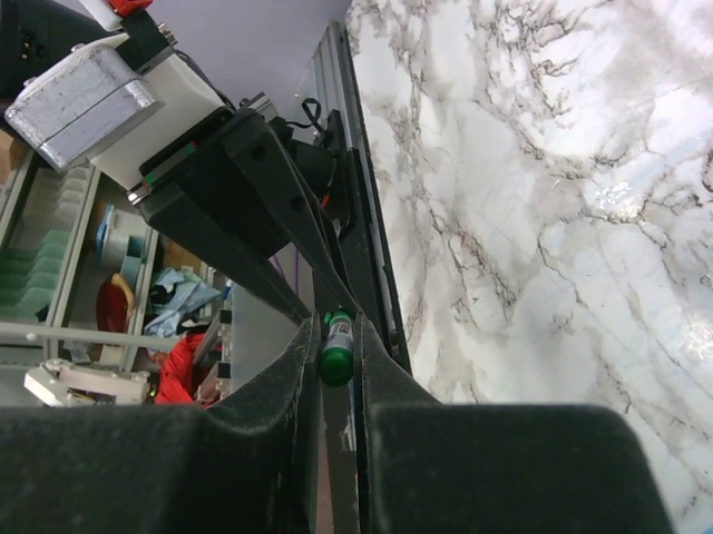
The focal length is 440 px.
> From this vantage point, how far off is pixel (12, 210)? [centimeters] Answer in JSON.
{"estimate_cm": 211.6}
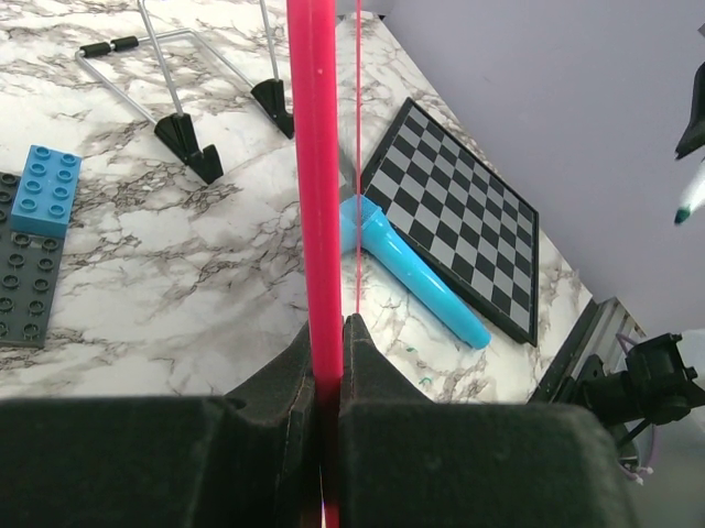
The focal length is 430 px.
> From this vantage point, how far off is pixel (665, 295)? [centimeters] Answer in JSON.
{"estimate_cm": 76.5}
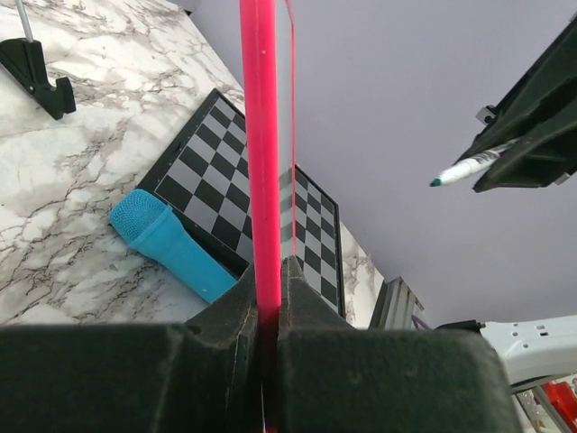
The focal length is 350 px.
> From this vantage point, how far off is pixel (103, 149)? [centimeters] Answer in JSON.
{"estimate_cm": 35.8}
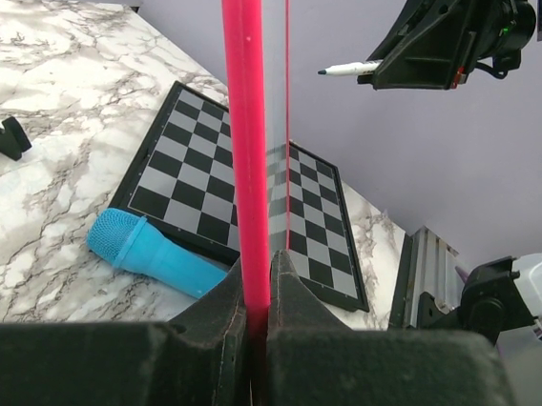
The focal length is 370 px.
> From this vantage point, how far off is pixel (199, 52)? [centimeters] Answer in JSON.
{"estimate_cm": 78.1}
